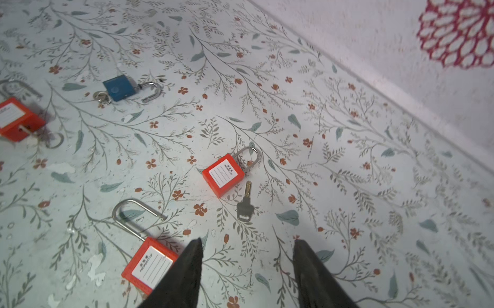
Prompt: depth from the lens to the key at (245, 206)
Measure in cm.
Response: Around 24.8 cm

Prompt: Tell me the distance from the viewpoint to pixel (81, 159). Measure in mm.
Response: Around 242 mm

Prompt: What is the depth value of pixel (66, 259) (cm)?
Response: Around 19.7 cm

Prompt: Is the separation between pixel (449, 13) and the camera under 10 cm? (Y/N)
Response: N

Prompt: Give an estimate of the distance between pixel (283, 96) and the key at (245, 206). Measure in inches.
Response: Around 8.4 in

